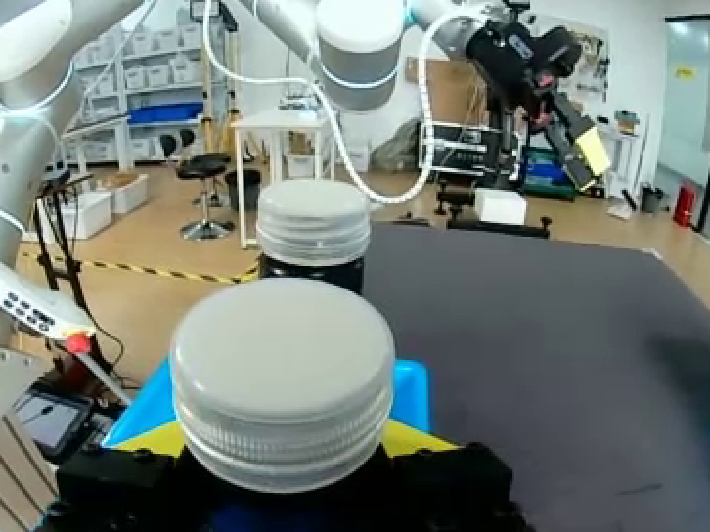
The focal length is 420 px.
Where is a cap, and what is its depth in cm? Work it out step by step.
Position in the image: (282, 360)
Edges: (175, 385), (392, 385)
Size in the image = 392 - 175 = 217 px
Real size: about 4.1 cm
Distance = focal length * real size / size in the image = 420 * 4.1 / 217 = 7.9 cm
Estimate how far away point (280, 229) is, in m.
0.13
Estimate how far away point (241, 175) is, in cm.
240.6
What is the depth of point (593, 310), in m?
0.43
